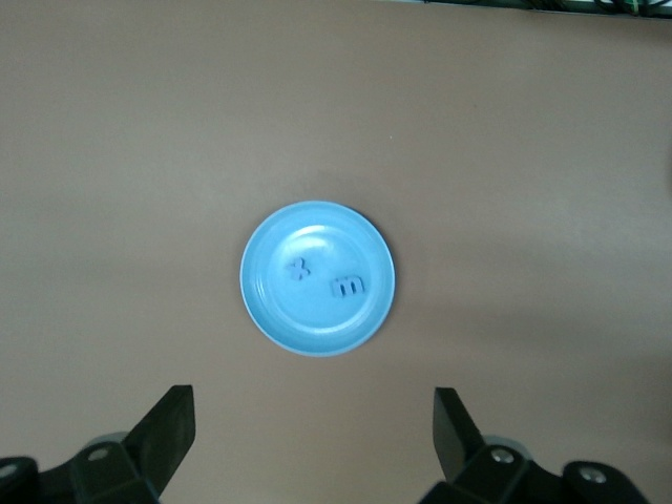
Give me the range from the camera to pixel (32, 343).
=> 0.596 meters
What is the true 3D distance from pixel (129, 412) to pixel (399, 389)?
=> 0.394 meters
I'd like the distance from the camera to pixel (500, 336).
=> 0.531 meters
